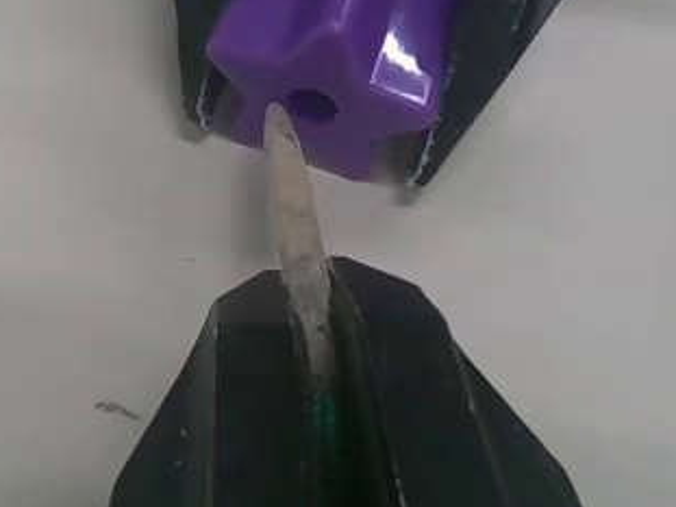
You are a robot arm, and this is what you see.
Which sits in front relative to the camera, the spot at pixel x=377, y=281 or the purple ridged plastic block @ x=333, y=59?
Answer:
The closer one is the spot at pixel x=377, y=281.
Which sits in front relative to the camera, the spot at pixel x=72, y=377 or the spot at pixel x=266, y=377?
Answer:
The closer one is the spot at pixel x=266, y=377.
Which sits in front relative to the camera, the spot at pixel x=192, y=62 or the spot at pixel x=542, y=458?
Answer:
The closer one is the spot at pixel x=542, y=458.
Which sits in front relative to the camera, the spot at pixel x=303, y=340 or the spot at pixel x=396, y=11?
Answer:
The closer one is the spot at pixel x=303, y=340.
